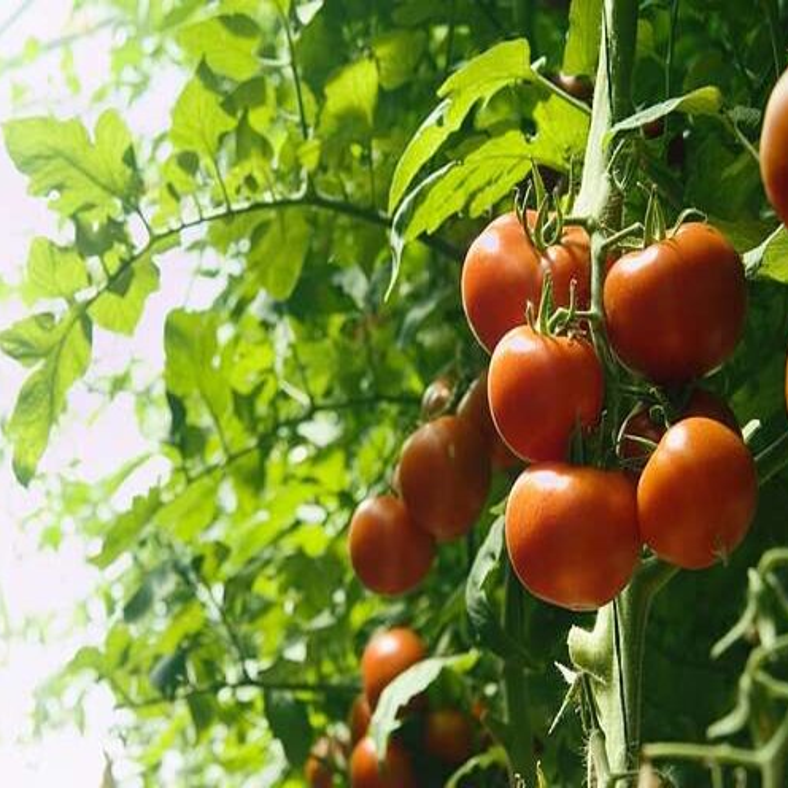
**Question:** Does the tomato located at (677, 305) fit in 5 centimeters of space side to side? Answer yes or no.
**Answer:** No.

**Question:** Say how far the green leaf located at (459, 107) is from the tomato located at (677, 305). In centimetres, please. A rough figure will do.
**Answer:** 21 centimeters.

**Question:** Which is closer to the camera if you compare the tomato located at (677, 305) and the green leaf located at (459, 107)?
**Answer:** The tomato.

